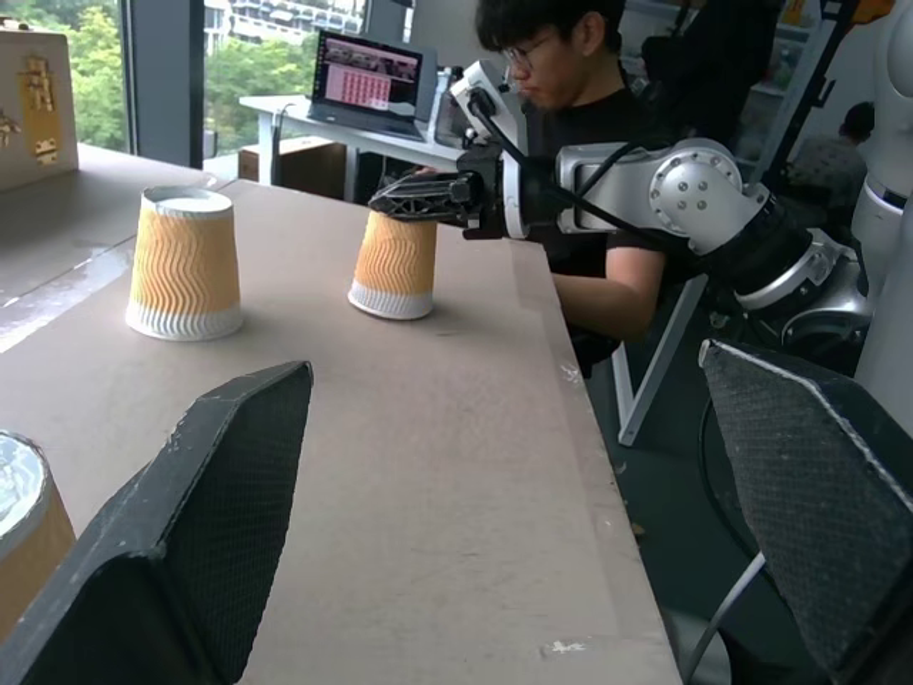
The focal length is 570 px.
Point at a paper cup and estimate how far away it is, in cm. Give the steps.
Location: (186, 291)
Opposite edges: (184, 187), (184, 340)
Apparent span = 340 − 187 = 153 px
Physical span ≈ 10.1 cm
Distance from the camera = focal length × physical span / apparent span = 570 × 10.1 / 153 = 37.6 cm
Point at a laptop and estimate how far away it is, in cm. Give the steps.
Location: (365, 79)
Opposite edges: (316, 74), (418, 95)
Apparent span = √((418 − 316)² + (95 − 74)²) = 104 px
Physical span ≈ 27.0 cm
Distance from the camera = focal length × physical span / apparent span = 570 × 27.0 / 104 = 148.0 cm
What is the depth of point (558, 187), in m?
0.375
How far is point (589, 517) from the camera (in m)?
0.299
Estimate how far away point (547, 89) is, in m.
0.913
